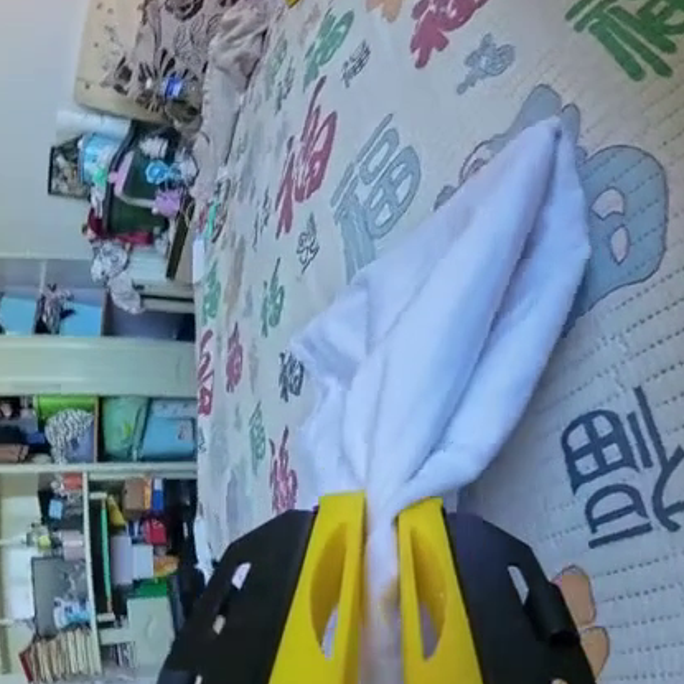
depth reading for the spot at pixel (426, 96): 0.360 m
deeper of the spot at pixel (653, 328) and the spot at pixel (71, 658): the spot at pixel (71, 658)
estimated depth of the spot at pixel (78, 457): 2.256 m
depth reading for the spot at pixel (641, 131): 0.193 m
distance between the spot at pixel (78, 457) and the spot at pixel (426, 96): 2.519 m
camera range to the spot at pixel (154, 192): 1.747 m
